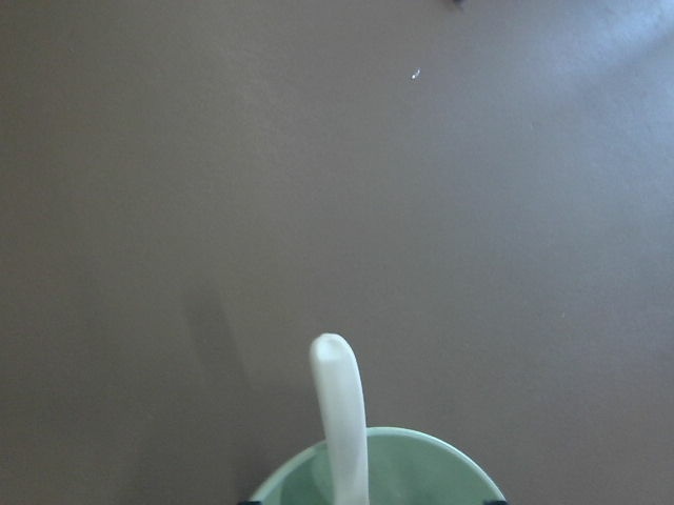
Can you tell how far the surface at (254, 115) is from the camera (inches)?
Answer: 11.8 inches, roughly.
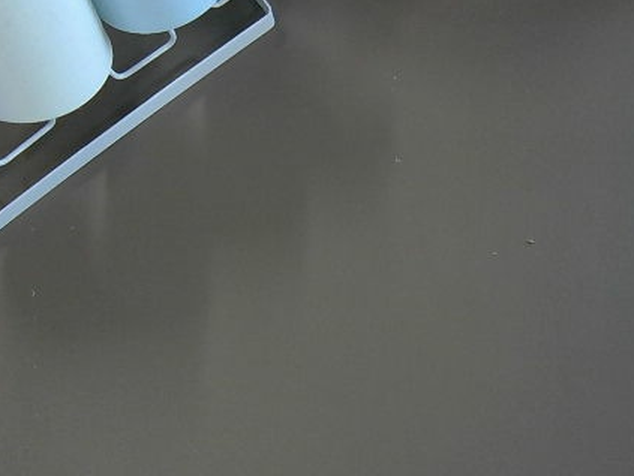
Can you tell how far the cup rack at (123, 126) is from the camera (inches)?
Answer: 16.6 inches, roughly.
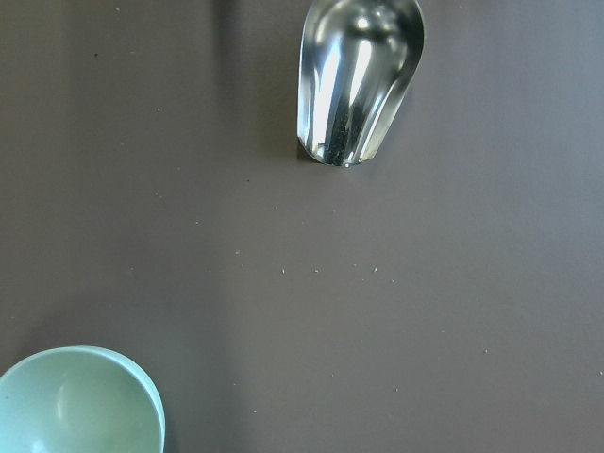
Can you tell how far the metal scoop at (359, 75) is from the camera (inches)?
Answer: 14.1 inches, roughly.
